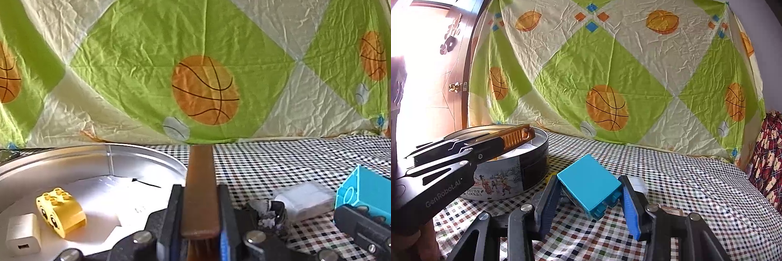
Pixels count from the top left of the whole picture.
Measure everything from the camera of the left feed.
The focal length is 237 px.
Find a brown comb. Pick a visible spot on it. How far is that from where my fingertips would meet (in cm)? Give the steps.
Where the fingertips would meet: pixel (199, 193), depth ≈ 13.1 cm
Brown comb: pixel (201, 188), depth ≈ 11.6 cm
Forward = object depth - fingertip depth = 11.6 - 13.1 = -1.5 cm
Right of the fingertips ≈ 0.1 cm
Down from the fingertips ≈ -0.6 cm
Straight-line distance = √(forward² + right² + down²) = √((-1.5)² + 0.1² + (-0.6)²) = 1.6 cm
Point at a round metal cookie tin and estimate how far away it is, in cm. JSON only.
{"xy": [11, 172], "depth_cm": 24.9}
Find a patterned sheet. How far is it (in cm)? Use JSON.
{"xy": [167, 21], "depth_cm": 46.6}
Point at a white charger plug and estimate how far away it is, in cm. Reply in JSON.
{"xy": [22, 234], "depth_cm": 16.7}
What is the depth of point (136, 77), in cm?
48.8
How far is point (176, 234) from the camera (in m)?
0.084
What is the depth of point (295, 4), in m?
0.503
